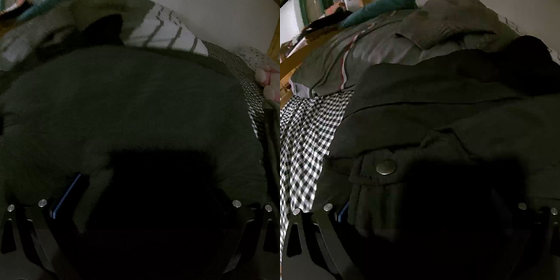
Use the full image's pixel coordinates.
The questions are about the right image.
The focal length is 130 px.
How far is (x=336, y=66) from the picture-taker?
28.2 cm

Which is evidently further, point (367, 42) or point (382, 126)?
point (367, 42)

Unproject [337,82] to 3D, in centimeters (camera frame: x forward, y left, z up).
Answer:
(29.3, 22.7, 15.8)

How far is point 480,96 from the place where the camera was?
4.63 inches

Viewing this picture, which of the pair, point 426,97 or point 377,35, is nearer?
point 426,97

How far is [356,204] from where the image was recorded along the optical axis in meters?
0.070

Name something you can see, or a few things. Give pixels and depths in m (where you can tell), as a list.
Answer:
- large dark olive jacket [460,120]
- checked bedsheet [298,137]
- pillow [449,23]
- wooden bed rail [283,70]
- metal snap [386,166]
- grey blanket [375,51]: 0.247 m

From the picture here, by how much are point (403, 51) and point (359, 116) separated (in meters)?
0.195

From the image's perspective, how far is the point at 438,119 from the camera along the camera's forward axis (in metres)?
0.113

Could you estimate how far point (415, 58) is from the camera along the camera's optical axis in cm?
23.3

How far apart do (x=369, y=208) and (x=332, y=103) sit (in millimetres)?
317

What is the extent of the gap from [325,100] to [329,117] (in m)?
0.100

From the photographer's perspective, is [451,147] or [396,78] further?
[396,78]

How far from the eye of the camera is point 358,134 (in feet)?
0.359

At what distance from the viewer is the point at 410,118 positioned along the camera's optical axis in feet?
0.371

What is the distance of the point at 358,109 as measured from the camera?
0.401ft

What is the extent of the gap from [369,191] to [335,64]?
387 millimetres

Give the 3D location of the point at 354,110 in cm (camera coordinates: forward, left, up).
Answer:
(12.5, 6.9, 3.1)
